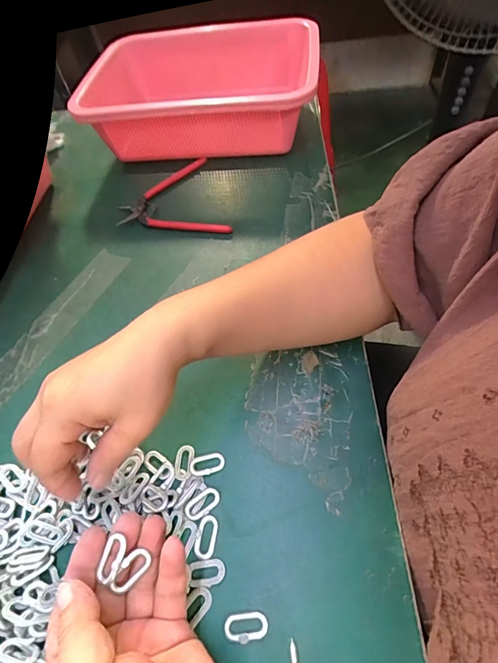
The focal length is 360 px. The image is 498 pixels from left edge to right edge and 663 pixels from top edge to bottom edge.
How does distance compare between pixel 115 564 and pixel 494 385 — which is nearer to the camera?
pixel 494 385

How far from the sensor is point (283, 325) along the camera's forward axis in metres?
0.262

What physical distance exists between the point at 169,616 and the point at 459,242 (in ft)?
0.901

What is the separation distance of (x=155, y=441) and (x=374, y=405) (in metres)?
0.178

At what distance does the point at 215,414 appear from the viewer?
301 millimetres

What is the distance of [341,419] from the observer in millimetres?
287

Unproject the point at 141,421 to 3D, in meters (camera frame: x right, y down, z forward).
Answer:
(-0.064, 0.053, 0.216)

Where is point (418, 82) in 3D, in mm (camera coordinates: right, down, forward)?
(1072, -1577, 2303)

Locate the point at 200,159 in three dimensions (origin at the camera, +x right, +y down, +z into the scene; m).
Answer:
(-0.064, -0.228, 0.483)

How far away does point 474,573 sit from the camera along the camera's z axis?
0.557 ft

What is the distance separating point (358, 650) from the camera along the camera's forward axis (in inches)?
8.33

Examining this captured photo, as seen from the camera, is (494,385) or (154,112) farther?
(154,112)

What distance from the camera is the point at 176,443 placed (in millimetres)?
291

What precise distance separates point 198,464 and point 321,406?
10.6 centimetres

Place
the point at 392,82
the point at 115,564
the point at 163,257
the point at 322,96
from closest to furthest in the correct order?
the point at 115,564, the point at 163,257, the point at 322,96, the point at 392,82

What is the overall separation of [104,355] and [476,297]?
0.709 feet

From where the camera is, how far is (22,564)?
250 mm

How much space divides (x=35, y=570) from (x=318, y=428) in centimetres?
22.1

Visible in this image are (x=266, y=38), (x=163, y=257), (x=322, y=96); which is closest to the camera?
(x=163, y=257)

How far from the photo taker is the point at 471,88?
0.719 m

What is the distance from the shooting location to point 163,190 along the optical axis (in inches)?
17.97

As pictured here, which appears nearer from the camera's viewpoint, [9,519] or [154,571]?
[154,571]

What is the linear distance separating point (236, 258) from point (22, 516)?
29.3 cm
